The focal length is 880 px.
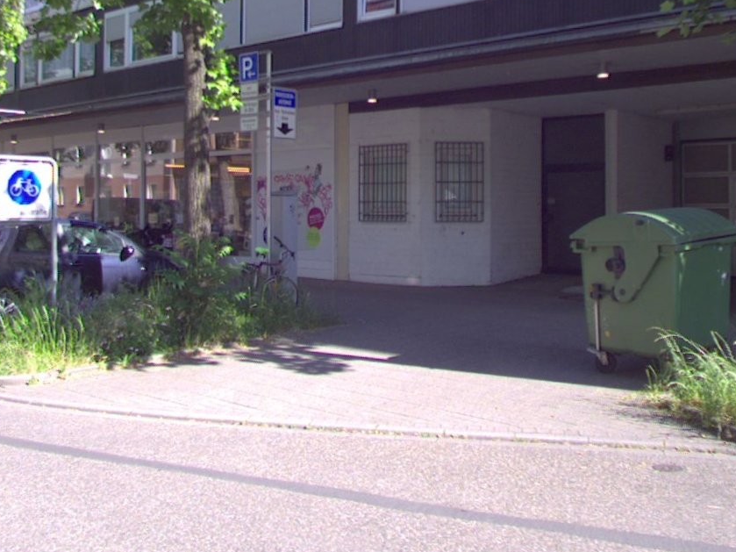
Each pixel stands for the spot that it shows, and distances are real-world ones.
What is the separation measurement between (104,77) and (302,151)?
7808 mm

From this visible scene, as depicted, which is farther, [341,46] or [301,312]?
[341,46]

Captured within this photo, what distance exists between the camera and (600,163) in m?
16.8

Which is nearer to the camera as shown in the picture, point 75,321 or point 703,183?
point 75,321

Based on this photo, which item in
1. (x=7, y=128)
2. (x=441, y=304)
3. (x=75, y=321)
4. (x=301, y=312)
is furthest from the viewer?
(x=7, y=128)

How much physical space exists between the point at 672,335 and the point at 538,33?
8906mm

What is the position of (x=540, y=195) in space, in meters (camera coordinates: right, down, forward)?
(3.50, -1.60, 17.73)

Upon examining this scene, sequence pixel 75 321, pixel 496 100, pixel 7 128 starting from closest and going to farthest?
pixel 75 321, pixel 496 100, pixel 7 128

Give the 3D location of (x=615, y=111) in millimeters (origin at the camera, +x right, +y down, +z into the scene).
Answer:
(4668, -3001, 16377)

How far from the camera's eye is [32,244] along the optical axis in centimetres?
930

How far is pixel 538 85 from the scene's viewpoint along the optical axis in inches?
570

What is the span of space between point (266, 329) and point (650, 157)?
33.3ft

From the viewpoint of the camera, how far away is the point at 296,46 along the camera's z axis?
1824 centimetres

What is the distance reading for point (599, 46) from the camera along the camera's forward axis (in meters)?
11.6

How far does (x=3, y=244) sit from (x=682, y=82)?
977 centimetres

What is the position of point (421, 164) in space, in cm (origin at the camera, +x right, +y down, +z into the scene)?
(100, -202, 1625)

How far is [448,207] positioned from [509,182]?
1.37m

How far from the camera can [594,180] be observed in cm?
1702

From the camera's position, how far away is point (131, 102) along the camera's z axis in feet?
73.0

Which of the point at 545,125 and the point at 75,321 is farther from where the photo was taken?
the point at 545,125

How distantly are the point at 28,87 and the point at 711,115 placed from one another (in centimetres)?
1929

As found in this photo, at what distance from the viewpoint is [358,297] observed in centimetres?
1500

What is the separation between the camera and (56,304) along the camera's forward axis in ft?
31.3
